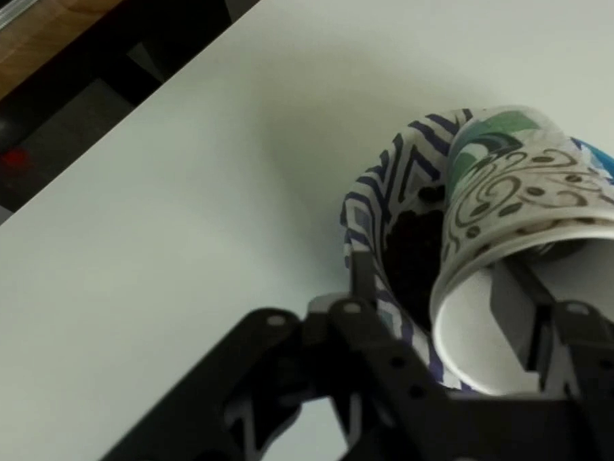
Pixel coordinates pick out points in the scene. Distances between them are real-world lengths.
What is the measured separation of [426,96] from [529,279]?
0.250m

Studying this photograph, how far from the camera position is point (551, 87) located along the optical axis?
14.01 inches

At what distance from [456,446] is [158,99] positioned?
0.358 metres

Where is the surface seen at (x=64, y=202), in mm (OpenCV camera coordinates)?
(-167, -19, 358)

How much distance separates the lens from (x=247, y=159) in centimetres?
35.8

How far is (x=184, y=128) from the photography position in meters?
0.370

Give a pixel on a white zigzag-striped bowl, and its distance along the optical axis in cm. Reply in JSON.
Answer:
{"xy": [402, 166], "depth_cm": 25.8}

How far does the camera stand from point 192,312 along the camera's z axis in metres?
0.327

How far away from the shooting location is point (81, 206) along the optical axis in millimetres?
357

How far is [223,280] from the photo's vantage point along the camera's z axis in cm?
33.1

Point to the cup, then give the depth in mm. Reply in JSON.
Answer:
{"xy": [531, 185], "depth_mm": 174}

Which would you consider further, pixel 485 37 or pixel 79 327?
pixel 485 37

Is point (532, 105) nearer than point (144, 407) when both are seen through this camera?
No

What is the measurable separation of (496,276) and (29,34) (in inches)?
17.25

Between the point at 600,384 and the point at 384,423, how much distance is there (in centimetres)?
4.1

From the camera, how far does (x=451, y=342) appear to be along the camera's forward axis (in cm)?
18.4

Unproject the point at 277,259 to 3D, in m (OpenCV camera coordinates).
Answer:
(-0.019, 0.019, 0.333)

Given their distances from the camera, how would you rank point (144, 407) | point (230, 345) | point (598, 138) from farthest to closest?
point (598, 138) → point (144, 407) → point (230, 345)

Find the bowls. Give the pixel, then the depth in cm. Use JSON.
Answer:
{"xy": [369, 214], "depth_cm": 24.1}

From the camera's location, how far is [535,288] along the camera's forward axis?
135 mm
